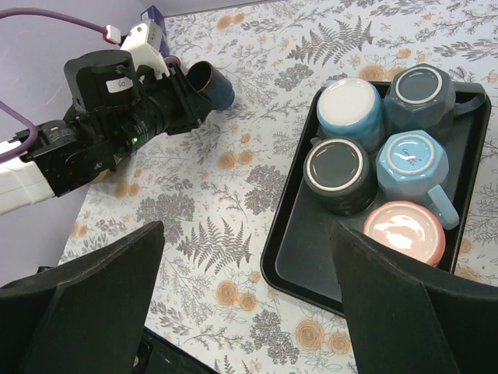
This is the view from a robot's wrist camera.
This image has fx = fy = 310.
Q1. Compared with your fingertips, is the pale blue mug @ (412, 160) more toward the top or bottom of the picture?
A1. Top

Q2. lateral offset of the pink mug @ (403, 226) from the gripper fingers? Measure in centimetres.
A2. Right by 16.8 centimetres

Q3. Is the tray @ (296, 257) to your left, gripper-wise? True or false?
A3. False

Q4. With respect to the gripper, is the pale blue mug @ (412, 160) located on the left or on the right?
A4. Right

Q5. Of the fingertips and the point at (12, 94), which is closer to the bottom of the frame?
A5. The fingertips

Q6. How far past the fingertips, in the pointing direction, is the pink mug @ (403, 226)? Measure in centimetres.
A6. 10.1 centimetres

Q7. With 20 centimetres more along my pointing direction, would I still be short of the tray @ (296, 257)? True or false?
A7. False

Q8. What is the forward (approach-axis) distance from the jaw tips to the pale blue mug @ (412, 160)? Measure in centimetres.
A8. 15.3 centimetres

